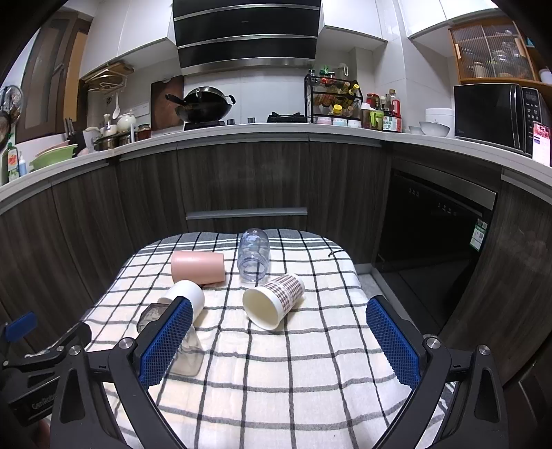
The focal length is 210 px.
> Depth of the pink cup at (200, 267) from the viewer?
(A) 0.090 meters
(B) 0.186 meters
(C) 0.387 meters
(D) 0.803 meters
(C) 0.387 meters
> What is the direct line distance between the white cup at (186, 289) and the pink cup at (200, 267)?
(A) 0.078 meters
(B) 0.043 meters
(A) 0.078 meters
> Give me the longest visible dimension of the paper cup at (267, 303).
(A) 0.053 meters
(B) 0.102 meters
(C) 0.194 meters
(B) 0.102 meters
